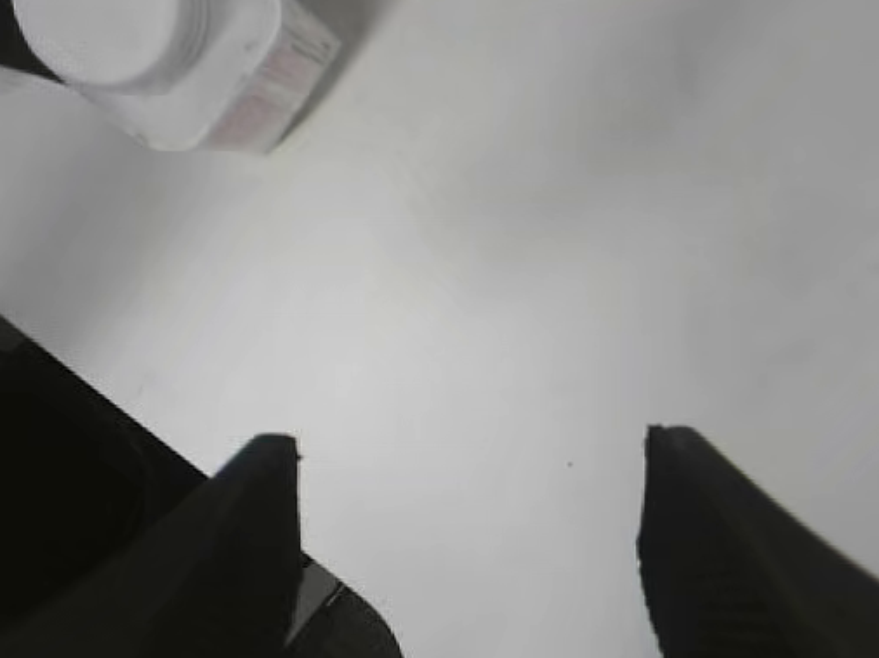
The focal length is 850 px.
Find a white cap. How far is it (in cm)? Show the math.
Pixel: (106, 6)
Edge pixels: (16, 9), (200, 9)
Span in the image = 200 - 16 = 184 px
Physical span ≈ 4.0 cm
Depth = focal length × physical span / span in the image = 850 × 4.0 / 184 = 18.5 cm
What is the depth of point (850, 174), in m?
0.31
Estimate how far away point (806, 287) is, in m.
0.32
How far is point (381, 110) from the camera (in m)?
0.32
